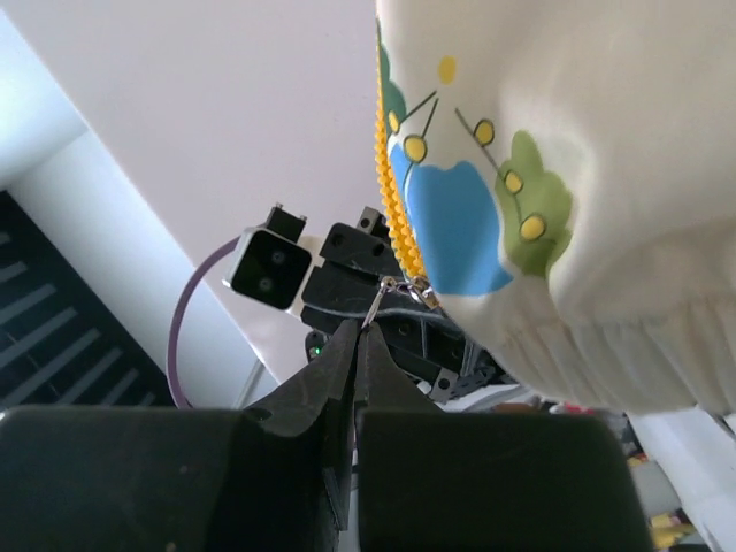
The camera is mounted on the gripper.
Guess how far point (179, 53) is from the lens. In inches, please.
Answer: 24.7 inches
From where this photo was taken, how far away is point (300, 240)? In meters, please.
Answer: 0.283 meters
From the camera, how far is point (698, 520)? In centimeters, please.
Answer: 69.2 centimeters
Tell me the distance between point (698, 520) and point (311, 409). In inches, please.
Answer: 34.5 inches
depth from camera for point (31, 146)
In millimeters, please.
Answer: 1690 millimeters
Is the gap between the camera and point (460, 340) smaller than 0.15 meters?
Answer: no
